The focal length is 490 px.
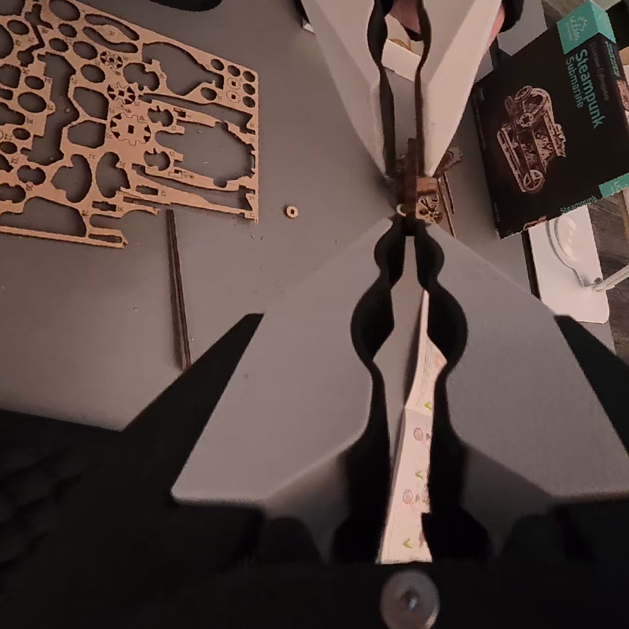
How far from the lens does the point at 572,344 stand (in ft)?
0.267

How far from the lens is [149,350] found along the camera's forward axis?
1.059 ft

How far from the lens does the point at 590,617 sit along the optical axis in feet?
0.157

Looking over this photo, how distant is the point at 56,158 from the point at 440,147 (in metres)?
0.261

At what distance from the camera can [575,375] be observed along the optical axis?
7.6cm

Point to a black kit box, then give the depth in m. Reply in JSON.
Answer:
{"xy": [553, 126], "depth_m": 0.453}

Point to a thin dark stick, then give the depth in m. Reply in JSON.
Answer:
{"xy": [177, 283], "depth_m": 0.335}

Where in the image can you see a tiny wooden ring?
(291,211)

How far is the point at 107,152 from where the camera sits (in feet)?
1.088

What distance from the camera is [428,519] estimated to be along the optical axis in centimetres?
39.4

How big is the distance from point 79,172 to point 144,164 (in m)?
0.036

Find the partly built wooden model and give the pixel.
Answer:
(434, 205)

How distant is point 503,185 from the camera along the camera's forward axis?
51.4 cm

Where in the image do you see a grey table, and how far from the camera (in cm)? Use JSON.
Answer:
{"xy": [23, 309], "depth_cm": 29.7}

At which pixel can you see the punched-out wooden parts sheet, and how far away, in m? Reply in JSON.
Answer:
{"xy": [73, 107], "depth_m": 0.327}

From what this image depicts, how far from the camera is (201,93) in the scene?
37.2 centimetres

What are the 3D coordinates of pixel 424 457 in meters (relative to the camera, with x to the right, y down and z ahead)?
(0.094, 0.114, 0.404)

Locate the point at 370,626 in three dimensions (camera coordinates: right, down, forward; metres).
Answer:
(0.006, 0.030, 0.052)
